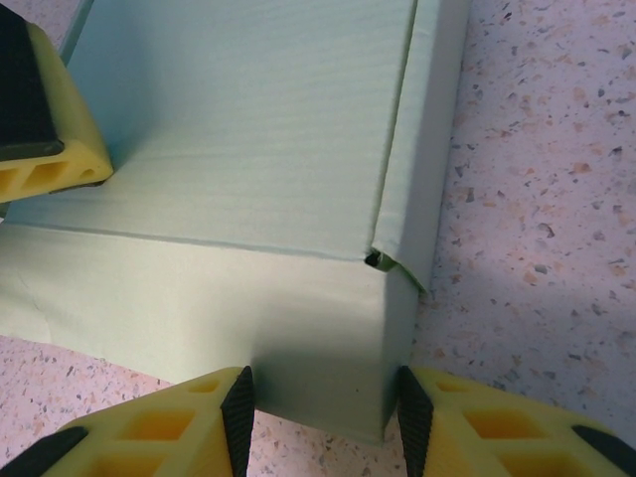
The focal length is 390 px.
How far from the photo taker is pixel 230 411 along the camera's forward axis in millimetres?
74

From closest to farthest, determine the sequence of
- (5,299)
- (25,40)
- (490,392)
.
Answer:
(490,392) → (25,40) → (5,299)

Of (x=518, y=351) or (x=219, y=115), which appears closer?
(x=518, y=351)

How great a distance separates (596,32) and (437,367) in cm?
10.6

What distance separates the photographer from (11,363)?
0.569 feet

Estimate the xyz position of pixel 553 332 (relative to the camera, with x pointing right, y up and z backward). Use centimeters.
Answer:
(5.6, -2.2, -9.3)

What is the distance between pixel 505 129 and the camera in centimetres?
11.3

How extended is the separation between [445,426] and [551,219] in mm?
66

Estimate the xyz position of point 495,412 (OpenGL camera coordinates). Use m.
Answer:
(0.032, -0.031, -0.070)

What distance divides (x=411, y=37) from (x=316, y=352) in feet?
0.266

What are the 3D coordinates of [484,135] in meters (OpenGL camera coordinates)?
(0.049, 0.032, -0.116)

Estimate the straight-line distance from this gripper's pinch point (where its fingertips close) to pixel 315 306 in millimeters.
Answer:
21

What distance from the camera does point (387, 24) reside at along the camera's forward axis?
101mm

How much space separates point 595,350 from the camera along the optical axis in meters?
0.088

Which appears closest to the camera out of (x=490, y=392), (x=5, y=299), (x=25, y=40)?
(x=490, y=392)

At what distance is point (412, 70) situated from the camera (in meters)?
0.095

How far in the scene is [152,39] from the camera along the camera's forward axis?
143 mm

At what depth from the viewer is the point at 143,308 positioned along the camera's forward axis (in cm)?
11.2

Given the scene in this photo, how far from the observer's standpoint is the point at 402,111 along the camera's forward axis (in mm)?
91

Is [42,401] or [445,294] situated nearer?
[445,294]

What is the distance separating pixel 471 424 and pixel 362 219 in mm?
45

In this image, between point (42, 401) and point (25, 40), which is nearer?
point (25, 40)

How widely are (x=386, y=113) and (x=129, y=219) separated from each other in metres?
0.080

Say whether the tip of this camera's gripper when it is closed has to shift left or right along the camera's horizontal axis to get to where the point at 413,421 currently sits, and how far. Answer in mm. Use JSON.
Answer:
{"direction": "right", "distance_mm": 18}

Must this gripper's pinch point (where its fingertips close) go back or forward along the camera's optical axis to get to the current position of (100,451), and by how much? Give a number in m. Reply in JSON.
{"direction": "back", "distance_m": 0.036}

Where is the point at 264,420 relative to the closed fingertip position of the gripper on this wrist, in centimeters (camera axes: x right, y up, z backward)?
(-1.8, -1.9, -2.3)

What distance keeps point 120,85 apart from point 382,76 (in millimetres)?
101
